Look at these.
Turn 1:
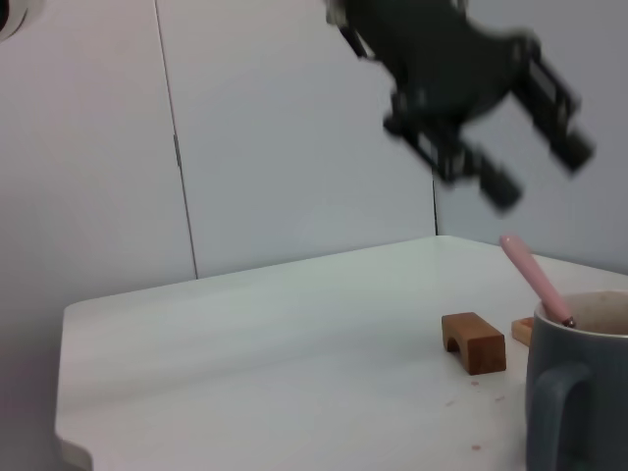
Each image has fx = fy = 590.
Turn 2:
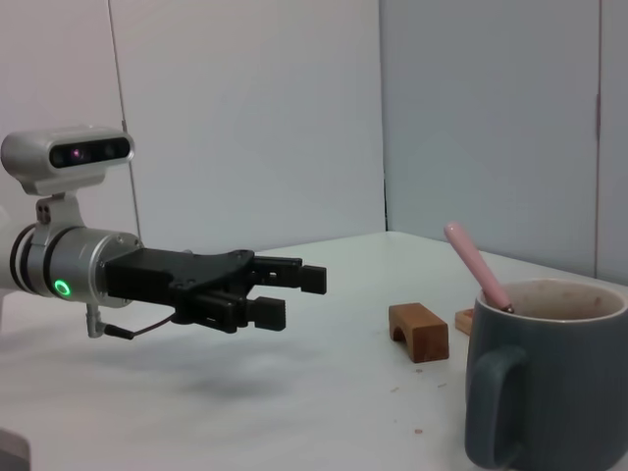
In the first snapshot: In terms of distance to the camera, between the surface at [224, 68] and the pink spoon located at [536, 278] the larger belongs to the surface at [224, 68].
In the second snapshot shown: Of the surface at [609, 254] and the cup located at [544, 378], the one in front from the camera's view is the cup located at [544, 378].
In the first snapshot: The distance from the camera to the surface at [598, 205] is 706 millimetres.
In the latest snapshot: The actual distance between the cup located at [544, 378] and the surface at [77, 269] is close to 324 millimetres.
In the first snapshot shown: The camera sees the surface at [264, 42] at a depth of 854 millimetres.
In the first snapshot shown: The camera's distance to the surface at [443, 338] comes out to 538 millimetres.
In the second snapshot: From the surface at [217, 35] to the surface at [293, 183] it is 242 millimetres.
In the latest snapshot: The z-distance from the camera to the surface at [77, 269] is 437 millimetres.
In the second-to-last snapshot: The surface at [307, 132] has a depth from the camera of 896 millimetres.
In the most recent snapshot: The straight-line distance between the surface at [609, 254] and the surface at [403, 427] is 401 millimetres.
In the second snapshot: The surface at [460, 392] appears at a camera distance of 414 millimetres.
